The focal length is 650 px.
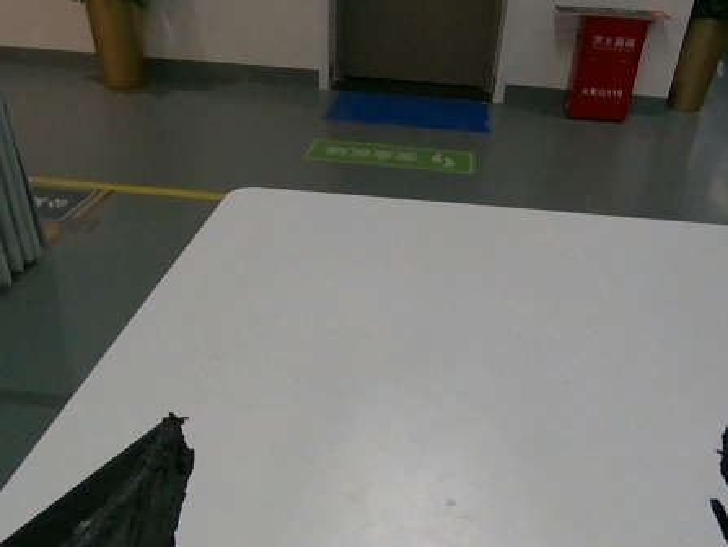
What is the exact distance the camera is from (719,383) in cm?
46.1

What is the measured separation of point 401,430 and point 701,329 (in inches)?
11.43

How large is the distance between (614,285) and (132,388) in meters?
0.418

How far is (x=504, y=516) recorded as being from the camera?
340 mm

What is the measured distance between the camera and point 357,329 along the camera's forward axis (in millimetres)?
512

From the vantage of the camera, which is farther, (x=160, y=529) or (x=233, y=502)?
(x=233, y=502)

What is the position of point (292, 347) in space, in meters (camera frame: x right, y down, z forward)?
(-0.053, 0.056, 0.489)

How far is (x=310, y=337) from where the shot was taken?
1.643 feet

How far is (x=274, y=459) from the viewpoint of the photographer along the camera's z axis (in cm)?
37.9

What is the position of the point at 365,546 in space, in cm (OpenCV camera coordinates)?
(0.1, 13.8, 32.2)

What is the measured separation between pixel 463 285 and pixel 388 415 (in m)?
0.195

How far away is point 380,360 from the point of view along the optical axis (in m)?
0.476

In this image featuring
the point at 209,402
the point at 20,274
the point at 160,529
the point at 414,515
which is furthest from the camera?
the point at 20,274

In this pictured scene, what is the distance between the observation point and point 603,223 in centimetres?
70.9

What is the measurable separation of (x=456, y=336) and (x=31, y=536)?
451 millimetres

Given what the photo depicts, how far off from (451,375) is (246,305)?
0.606ft

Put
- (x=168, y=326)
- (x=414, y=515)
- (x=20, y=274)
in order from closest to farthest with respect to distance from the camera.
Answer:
(x=414, y=515) → (x=168, y=326) → (x=20, y=274)

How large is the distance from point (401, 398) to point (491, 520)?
116 millimetres

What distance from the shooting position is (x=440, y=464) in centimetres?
37.7

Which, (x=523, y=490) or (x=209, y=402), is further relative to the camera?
(x=209, y=402)

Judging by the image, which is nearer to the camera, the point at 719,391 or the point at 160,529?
the point at 160,529

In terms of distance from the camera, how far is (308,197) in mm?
746

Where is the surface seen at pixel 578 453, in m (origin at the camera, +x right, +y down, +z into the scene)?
(0.132, 0.110, 0.388)
